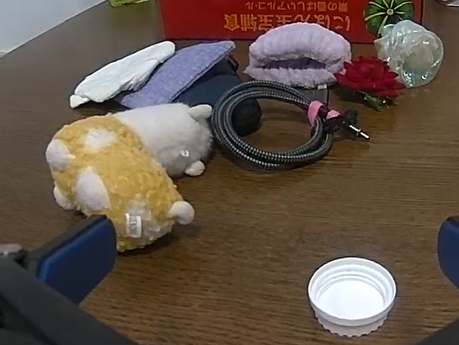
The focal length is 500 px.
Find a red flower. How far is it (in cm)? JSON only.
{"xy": [369, 79], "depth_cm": 42.3}
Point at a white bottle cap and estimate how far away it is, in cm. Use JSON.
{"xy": [352, 296], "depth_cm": 22.4}
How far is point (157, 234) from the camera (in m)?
0.265
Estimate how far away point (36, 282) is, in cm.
7.3
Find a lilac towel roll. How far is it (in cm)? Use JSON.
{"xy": [297, 56], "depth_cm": 45.5}
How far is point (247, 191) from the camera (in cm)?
32.8
